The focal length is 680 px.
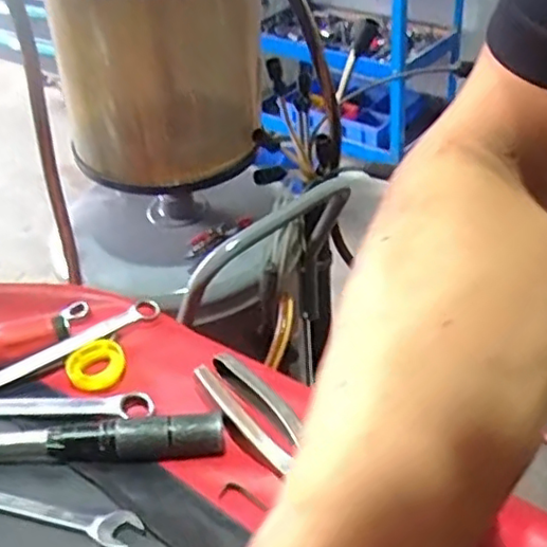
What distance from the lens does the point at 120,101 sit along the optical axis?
759 mm

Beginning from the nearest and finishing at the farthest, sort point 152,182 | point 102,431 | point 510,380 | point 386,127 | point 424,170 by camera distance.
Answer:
1. point 510,380
2. point 424,170
3. point 102,431
4. point 152,182
5. point 386,127

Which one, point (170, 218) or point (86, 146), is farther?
point (170, 218)

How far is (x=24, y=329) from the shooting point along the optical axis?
0.526 metres

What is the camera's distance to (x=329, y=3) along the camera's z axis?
2.634 metres

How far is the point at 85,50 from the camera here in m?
0.789

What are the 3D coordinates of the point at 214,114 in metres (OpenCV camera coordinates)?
(-0.074, -0.198, 0.841)

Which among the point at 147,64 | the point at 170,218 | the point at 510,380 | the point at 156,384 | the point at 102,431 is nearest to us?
the point at 510,380

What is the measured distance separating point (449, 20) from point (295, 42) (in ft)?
2.088

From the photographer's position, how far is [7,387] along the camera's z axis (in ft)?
1.632

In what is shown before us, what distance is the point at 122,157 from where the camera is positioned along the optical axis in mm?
803

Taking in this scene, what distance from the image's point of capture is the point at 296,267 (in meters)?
1.028

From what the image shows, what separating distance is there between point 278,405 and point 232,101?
0.499m

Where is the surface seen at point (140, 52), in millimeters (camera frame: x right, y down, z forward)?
(-146, -243, 737)

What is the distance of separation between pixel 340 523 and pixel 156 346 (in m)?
0.347

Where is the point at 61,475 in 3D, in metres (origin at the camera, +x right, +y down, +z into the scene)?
(-0.132, 0.126, 0.424)

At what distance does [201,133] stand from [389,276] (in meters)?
0.625

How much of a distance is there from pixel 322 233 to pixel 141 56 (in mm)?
376

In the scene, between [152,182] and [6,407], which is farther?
[152,182]

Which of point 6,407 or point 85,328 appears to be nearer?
point 6,407

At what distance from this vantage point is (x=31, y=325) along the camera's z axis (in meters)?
0.537

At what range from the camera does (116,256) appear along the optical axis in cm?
93.9

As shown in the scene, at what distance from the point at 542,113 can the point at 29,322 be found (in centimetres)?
42.2
